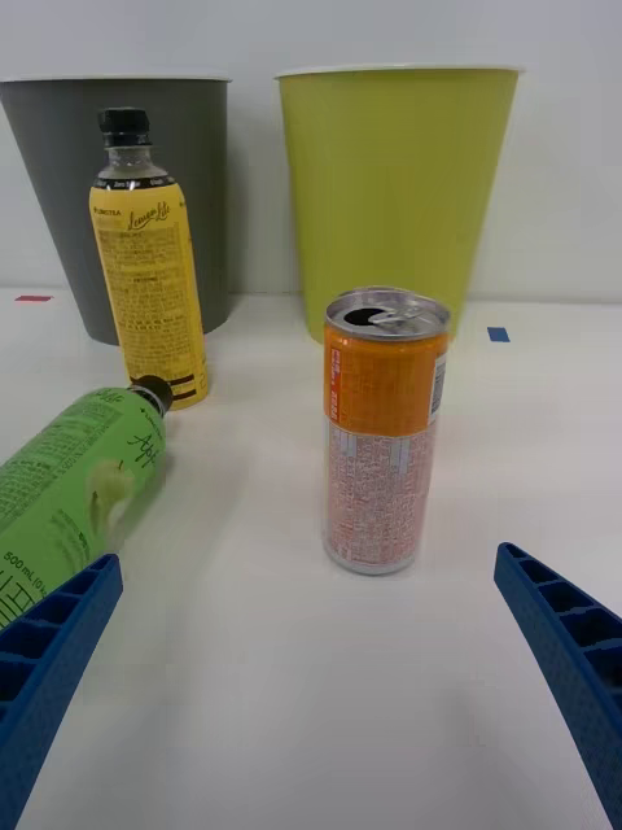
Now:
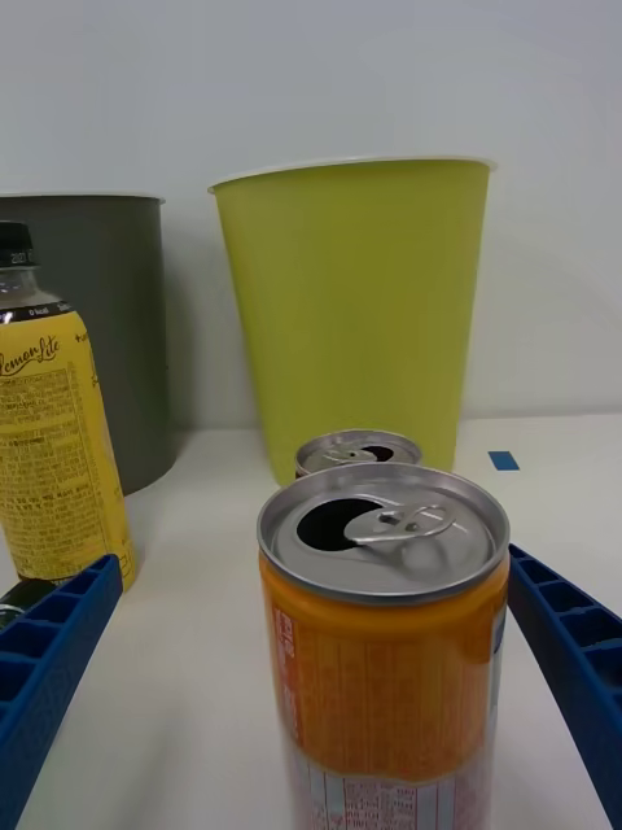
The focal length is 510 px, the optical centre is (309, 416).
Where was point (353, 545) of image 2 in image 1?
[372, 324]
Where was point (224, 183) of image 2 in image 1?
[289, 76]
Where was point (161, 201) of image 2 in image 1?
[228, 82]
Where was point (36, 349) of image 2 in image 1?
[155, 211]
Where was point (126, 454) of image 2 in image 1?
hidden
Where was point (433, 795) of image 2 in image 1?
[399, 446]
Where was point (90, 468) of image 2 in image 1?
[185, 304]
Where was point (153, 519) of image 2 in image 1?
[216, 356]
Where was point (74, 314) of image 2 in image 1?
[177, 185]
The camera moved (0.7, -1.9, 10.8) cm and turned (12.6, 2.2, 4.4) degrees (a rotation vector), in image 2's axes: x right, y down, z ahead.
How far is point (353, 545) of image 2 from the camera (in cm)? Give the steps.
In image 1: (372, 324)
Lens distortion: small
Corrected for the turn = (372, 324) rotated by (-12.6, -2.2, -4.4) degrees = (348, 433)
Parallax in y = 433 - 545 = -112 px
Pixels from centre = 433 - 416 = 17 px
Depth = (focal length * move down - pixels from centre * move ahead) / parallax = (510 * (-1.9) - 17 * 10.8) / (-112) = (-969 - 183.6) / (-112) = -1152.6 / (-112) = 10.3 cm
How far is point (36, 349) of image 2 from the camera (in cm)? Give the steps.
In image 1: (155, 211)
Lens distortion: small
Corrected for the turn = (155, 211) rotated by (-12.6, -2.2, -4.4) degrees = (132, 343)
Parallax in x = 132 - 36 = 96 px
Pixels from centre = 132 - 309 = -177 px
Depth = (focal length * move right - pixels from centre * move ahead) / parallax = (510 * 0.7 - (-177) * 10.8) / 96 = (357 - (-1911.6)) / 96 = 2268.6 / 96 = 23.6 cm
